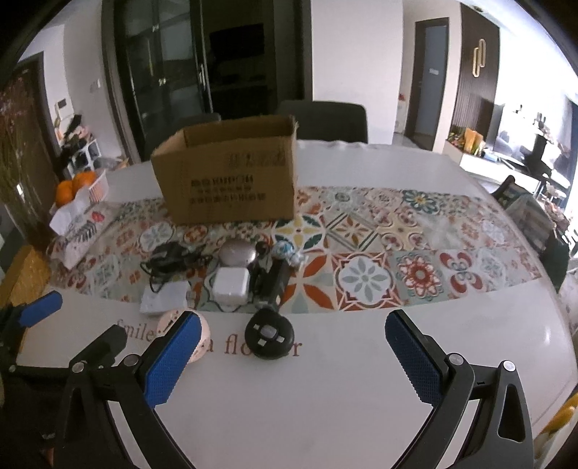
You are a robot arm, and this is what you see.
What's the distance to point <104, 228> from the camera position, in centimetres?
The depth is 40.0 cm.

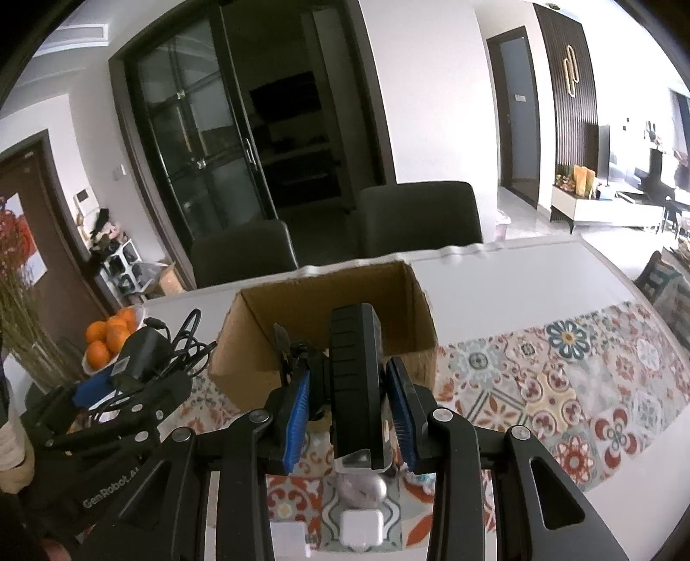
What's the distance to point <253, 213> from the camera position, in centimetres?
The depth is 154.0 cm.

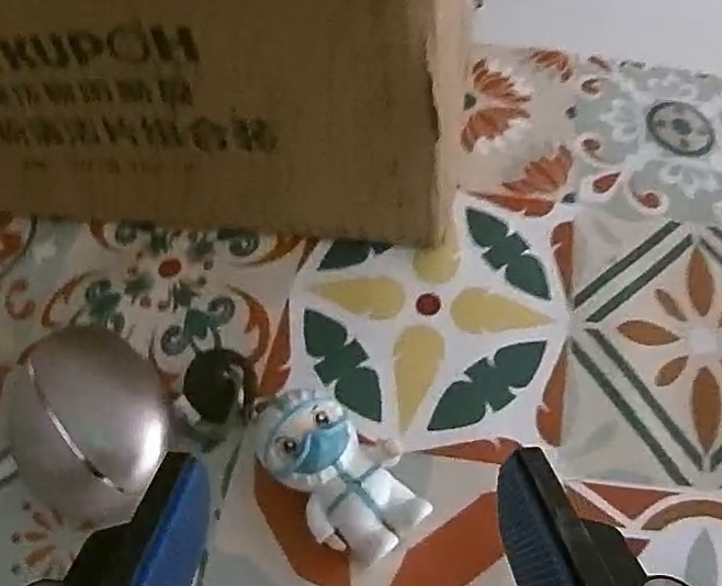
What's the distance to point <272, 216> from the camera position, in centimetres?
The depth is 22.4 cm.

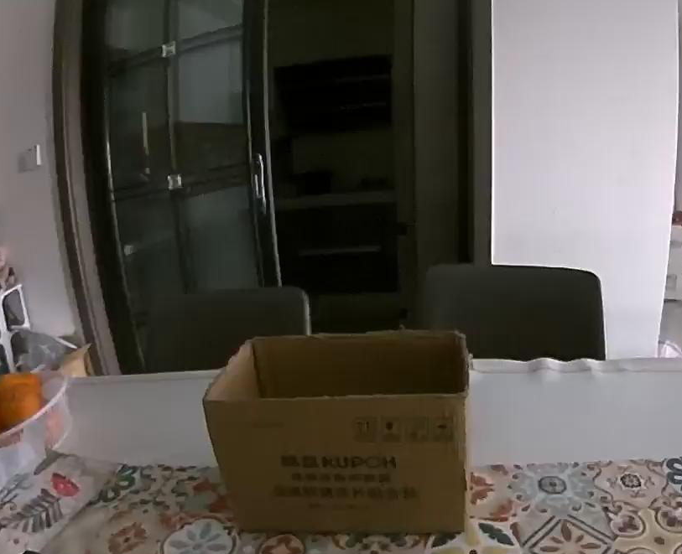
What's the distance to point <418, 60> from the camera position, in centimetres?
The depth is 170.2 cm.

